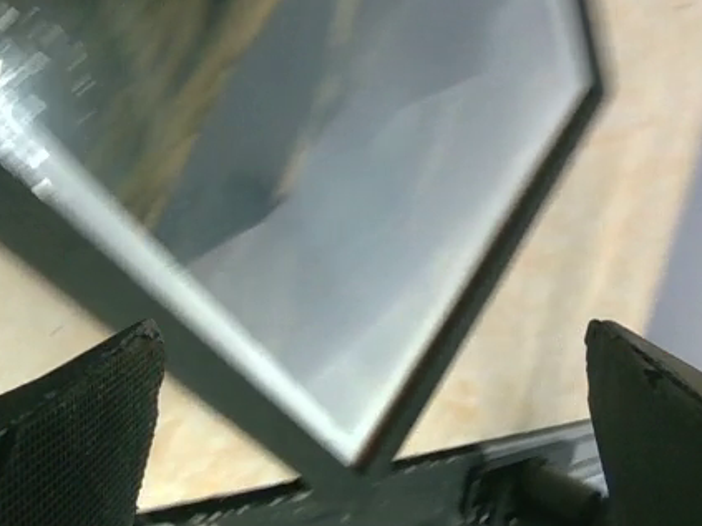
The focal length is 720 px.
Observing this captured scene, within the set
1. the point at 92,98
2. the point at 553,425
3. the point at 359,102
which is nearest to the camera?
the point at 92,98

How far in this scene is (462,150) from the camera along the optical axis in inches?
15.85

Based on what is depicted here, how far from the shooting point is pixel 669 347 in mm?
835

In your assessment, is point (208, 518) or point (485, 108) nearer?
point (208, 518)

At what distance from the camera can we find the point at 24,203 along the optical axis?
22.5cm

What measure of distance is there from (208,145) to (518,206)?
259mm

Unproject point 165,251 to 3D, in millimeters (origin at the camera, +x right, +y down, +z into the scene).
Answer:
(-69, -4, 272)

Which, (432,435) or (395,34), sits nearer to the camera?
(395,34)

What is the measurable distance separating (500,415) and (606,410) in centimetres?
42.8

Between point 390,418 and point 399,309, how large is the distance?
7.2 centimetres

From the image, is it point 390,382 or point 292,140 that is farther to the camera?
point 390,382

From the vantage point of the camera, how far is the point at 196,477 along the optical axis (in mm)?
321

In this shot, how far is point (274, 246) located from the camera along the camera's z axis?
0.316m

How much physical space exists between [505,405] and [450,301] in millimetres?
149

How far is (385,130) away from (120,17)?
5.84 inches

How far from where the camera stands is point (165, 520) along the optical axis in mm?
314

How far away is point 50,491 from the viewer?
0.322 ft

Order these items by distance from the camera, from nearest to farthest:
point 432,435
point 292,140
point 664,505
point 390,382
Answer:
1. point 664,505
2. point 292,140
3. point 390,382
4. point 432,435

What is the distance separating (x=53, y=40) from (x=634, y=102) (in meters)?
0.488

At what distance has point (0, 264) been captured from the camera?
0.228m

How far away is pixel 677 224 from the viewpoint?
75.6cm

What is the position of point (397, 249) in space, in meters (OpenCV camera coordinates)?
(0.025, -0.007, 0.385)

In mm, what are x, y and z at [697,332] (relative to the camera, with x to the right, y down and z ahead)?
(403, 81, 817)
